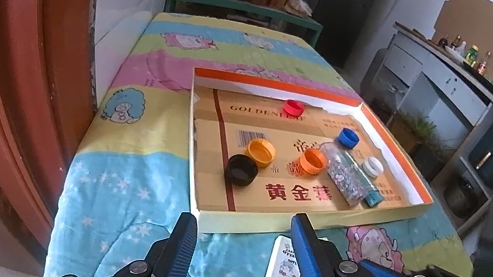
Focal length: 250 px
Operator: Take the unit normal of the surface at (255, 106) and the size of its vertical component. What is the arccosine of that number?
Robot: Approx. 1°.
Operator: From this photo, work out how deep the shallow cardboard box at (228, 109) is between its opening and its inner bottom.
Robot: Approx. 1.0 inches.
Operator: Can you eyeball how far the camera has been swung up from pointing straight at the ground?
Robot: Approx. 53°.
